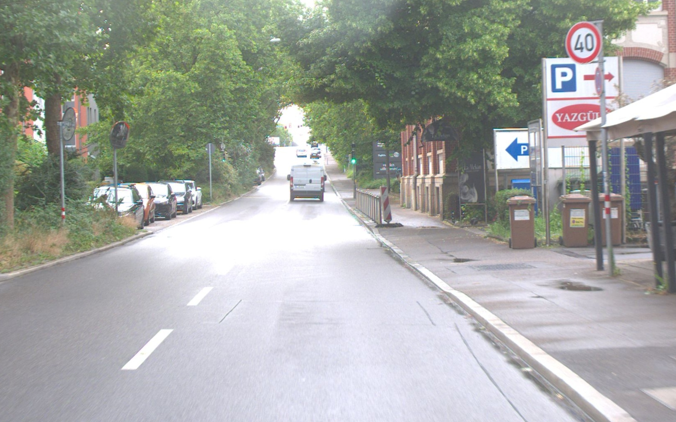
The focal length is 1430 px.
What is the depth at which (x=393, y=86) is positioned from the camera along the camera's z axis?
39.8 meters

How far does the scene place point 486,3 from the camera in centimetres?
4097

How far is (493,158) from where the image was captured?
41041 millimetres

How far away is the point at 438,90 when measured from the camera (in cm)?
4083

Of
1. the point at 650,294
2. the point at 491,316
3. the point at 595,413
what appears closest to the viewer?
the point at 595,413

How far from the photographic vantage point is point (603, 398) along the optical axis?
31.4ft

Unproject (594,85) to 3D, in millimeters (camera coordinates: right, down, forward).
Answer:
(5297, -2577, 29495)

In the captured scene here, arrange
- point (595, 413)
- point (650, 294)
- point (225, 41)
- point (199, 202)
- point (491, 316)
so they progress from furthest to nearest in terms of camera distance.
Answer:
point (225, 41)
point (199, 202)
point (650, 294)
point (491, 316)
point (595, 413)

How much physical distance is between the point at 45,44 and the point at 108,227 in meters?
5.84

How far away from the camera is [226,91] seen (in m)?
77.0

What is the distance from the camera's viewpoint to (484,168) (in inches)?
1635

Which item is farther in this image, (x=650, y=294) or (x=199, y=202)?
(x=199, y=202)

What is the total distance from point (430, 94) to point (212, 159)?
37555 millimetres

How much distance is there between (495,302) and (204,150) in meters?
59.2

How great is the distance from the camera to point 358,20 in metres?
39.4

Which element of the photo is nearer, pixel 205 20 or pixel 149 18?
pixel 149 18

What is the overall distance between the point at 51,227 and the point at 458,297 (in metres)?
14.2

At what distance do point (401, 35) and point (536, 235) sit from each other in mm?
11601

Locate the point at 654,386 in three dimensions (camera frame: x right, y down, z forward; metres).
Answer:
(2.18, 1.20, 9.85)

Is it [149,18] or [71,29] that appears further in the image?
[149,18]

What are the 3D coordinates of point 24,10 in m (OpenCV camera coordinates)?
(-6.35, -4.04, 28.85)

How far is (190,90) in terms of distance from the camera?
7451 cm

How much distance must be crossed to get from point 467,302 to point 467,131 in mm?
24534
